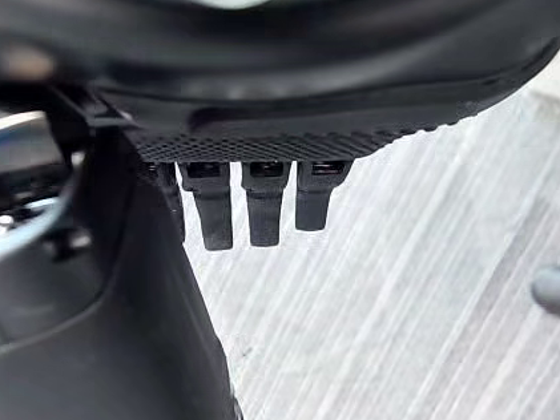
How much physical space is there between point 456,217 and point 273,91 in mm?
562

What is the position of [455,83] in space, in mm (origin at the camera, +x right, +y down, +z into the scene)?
(28, -21, 66)

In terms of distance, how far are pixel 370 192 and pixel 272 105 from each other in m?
0.568

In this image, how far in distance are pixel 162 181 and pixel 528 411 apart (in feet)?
1.924

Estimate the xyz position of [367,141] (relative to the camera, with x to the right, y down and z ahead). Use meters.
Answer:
(0.019, -0.015, 0.087)

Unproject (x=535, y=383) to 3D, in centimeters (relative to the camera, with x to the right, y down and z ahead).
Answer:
(31.5, 21.4, 51.4)

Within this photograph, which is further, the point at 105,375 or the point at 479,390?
the point at 479,390

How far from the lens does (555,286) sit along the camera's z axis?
20.17 inches

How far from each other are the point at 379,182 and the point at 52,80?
0.588 metres

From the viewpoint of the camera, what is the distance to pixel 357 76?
60 millimetres

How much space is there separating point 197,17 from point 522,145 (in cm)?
59.4

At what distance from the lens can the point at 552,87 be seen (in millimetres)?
531

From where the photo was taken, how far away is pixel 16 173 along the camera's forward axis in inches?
2.16

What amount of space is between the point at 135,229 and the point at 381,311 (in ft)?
1.898

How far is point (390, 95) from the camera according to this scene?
0.066m

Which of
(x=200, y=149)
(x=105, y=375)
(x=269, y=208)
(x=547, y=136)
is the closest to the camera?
(x=105, y=375)

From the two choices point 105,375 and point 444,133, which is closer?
point 105,375

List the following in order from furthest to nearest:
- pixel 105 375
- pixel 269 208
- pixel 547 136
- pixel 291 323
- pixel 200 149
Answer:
1. pixel 291 323
2. pixel 547 136
3. pixel 269 208
4. pixel 200 149
5. pixel 105 375

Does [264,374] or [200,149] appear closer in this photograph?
[200,149]

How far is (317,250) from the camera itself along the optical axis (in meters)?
0.645

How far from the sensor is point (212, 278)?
725 millimetres

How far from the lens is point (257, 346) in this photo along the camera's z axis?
2.223ft

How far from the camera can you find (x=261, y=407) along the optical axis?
26.22 inches
